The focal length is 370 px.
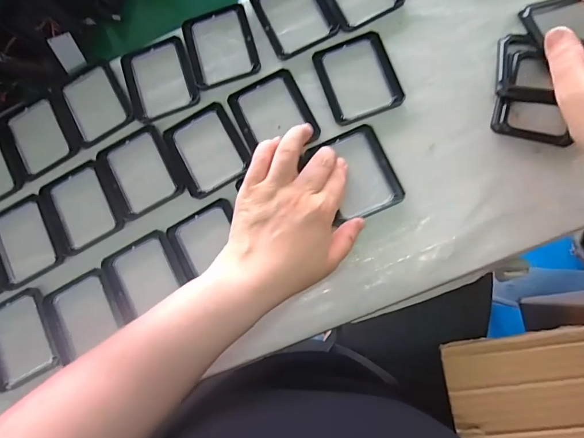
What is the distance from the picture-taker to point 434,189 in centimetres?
32.7

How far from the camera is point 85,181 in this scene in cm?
36.4

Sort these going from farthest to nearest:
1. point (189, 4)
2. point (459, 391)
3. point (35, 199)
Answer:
point (189, 4)
point (35, 199)
point (459, 391)

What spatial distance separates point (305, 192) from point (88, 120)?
25.3 cm

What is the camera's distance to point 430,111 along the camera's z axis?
13.20 inches

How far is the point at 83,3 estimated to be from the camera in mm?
401

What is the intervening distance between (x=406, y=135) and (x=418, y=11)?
0.409ft

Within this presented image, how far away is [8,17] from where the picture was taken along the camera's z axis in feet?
1.167

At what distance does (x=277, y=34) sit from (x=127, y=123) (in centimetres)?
17.5

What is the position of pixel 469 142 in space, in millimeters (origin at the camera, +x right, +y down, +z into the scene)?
(159, -68, 330)

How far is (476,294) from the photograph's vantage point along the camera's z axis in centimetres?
46.6

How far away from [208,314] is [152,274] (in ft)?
0.393

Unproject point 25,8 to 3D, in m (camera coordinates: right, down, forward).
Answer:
(-0.268, -0.211, 0.370)

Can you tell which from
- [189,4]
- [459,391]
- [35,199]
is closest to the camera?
[459,391]

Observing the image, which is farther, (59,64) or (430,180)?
(59,64)

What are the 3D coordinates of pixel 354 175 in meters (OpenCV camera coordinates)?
(0.057, -0.040, 0.338)

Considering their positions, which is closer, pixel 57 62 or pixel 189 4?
pixel 57 62

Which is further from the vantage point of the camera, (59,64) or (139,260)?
(59,64)

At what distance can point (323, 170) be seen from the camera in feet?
0.953

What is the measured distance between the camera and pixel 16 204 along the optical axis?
36.6 cm

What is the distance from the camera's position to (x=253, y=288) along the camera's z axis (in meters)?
0.254

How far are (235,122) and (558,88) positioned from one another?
0.846 feet

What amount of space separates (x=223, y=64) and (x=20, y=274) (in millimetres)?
287
